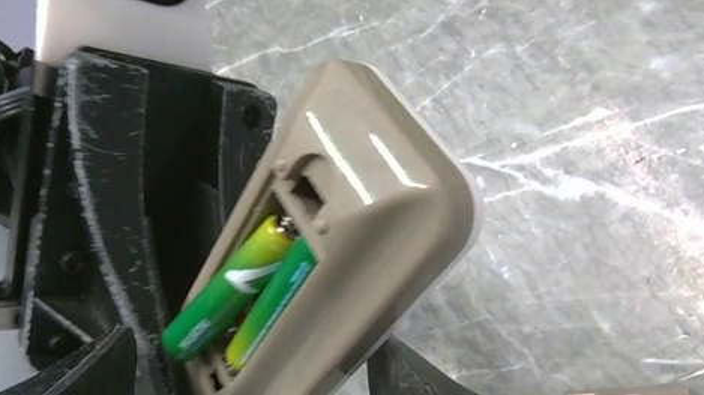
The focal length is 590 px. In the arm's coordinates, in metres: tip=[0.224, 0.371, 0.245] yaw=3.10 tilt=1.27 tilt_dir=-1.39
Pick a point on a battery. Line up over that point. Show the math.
Battery: pixel (246, 271)
Going straight down, the gripper lands at: (248, 344)
Gap right in the image ≈ 0.012 m
Gap up in the image ≈ 0.013 m
Image right, in the arm's axes = (cos(yaw), sin(yaw)) = (cos(3.10), sin(3.10)) = (-0.999, 0.042)
Image up, in the arm's axes = (-sin(yaw), cos(yaw)) = (-0.042, -0.999)
Move = gap right × image right + gap up × image up = 0.012 × (-0.999, 0.042) + 0.013 × (-0.042, -0.999) = (-0.013, -0.012) m
New position = tip + move = (0.224, 0.371) + (-0.013, -0.012) = (0.211, 0.359) m
Distance to move = √((-0.013)² + (-0.012)²) = 0.018 m
Lined up to begin with (within 0.02 m)? 0.018 < 0.02, so yes
